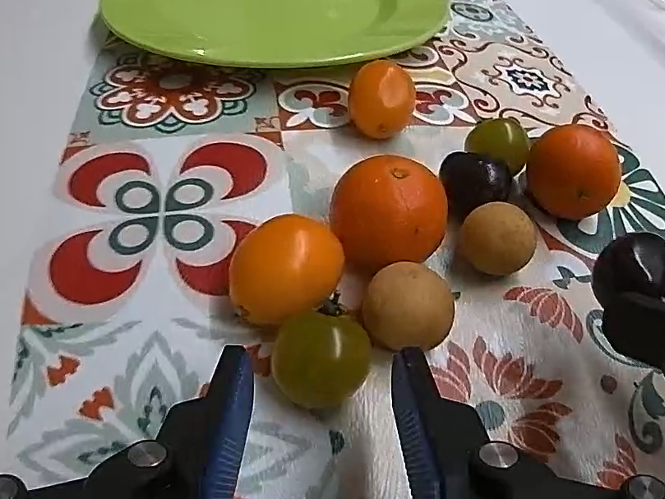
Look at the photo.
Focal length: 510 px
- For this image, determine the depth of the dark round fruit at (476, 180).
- 18.3 cm
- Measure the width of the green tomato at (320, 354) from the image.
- 2.7 cm
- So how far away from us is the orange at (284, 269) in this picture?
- 14.3 cm
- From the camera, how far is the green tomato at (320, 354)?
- 13.0 cm
